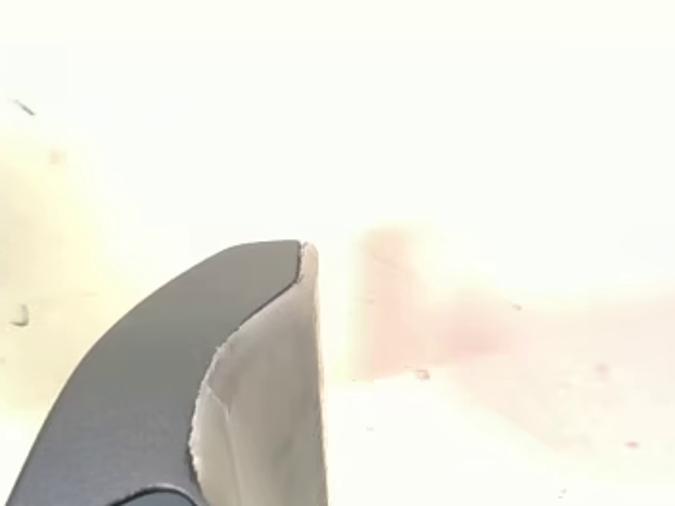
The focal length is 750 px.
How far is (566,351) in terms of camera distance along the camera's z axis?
22.2 centimetres

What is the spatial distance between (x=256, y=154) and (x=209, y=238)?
3.2cm

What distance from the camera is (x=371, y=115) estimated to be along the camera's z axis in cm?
20.1

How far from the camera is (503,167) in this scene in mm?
201

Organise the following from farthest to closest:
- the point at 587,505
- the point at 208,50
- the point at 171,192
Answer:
the point at 587,505
the point at 171,192
the point at 208,50

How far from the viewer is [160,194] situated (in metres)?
0.222

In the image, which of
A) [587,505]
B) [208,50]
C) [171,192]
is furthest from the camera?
[587,505]

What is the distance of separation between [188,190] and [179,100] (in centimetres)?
2.6

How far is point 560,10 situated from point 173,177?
0.367 ft

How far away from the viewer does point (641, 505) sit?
0.243 m

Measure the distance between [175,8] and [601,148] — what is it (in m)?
0.115

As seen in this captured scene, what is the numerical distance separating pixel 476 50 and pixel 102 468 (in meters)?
0.147

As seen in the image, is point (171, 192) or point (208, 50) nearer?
point (208, 50)

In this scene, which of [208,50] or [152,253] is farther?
[152,253]

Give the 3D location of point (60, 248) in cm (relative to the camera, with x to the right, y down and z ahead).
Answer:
(-8.9, -0.2, 23.7)

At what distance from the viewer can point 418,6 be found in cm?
18.7

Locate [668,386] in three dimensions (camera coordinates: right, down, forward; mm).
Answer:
(98, 39, 222)

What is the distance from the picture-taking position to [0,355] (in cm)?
26.3

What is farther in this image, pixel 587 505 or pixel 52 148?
pixel 587 505

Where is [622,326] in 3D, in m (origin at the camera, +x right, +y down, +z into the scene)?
(0.081, 0.021, 0.216)

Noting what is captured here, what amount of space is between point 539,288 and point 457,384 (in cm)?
4.1

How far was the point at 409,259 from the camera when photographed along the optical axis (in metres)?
0.218

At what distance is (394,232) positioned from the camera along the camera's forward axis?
215 mm
